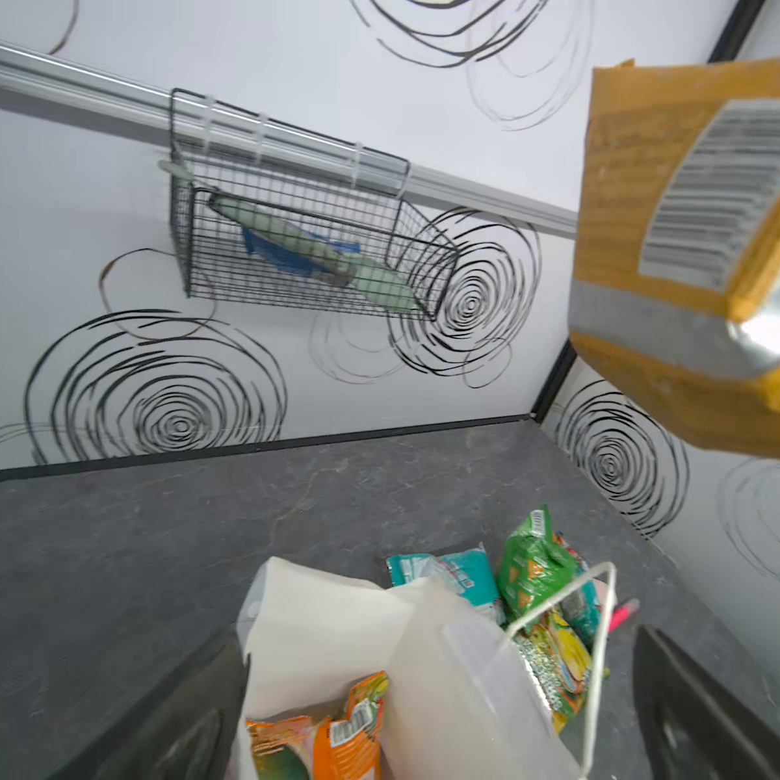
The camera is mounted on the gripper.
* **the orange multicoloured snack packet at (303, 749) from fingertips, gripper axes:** 100 mm left; 276 mm down; 120 mm forward
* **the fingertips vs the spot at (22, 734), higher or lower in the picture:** higher
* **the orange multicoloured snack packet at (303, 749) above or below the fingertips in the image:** below
